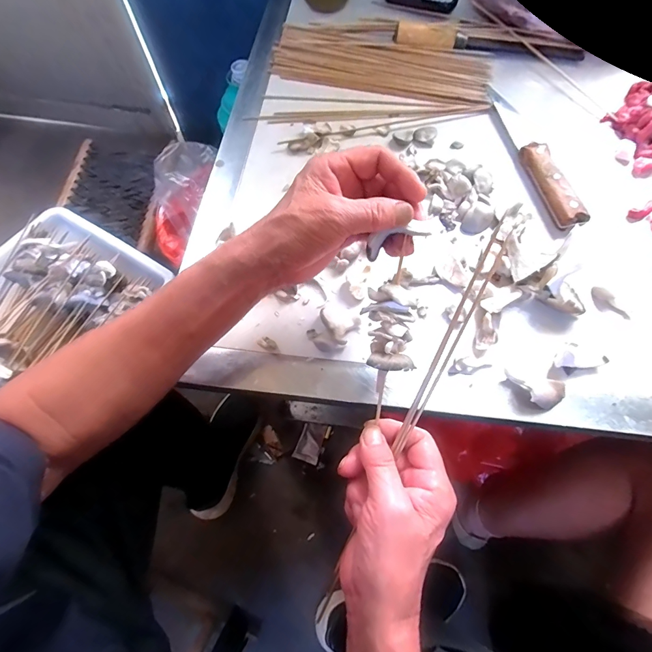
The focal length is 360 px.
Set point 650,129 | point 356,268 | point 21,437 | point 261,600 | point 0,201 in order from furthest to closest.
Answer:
1. point 0,201
2. point 261,600
3. point 650,129
4. point 356,268
5. point 21,437

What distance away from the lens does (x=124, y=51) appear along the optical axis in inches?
38.36

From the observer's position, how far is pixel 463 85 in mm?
486

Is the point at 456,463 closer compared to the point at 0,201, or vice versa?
the point at 456,463

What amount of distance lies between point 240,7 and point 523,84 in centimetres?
62.9

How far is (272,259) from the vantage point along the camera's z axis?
0.263 m

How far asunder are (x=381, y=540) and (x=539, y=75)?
61.6 cm

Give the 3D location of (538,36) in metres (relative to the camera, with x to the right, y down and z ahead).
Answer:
(0.295, -0.403, 0.507)

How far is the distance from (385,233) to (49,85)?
138.4 centimetres

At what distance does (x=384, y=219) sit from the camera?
0.256 metres

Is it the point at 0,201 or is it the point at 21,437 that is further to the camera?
the point at 0,201

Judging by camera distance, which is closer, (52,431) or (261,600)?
(52,431)

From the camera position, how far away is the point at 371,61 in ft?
1.646

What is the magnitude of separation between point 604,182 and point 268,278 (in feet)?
1.368

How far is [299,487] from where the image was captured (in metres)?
0.768

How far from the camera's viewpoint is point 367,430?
279 mm

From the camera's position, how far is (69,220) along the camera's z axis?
2.044ft

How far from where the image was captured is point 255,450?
782 mm

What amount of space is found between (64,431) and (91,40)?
1198mm

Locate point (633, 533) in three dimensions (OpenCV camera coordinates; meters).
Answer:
(0.353, 0.237, 0.419)

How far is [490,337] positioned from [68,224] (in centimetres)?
67.7

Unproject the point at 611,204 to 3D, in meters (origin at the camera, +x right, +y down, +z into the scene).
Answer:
(0.321, -0.136, 0.409)

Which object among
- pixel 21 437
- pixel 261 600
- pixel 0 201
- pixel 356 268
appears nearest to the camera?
pixel 21 437
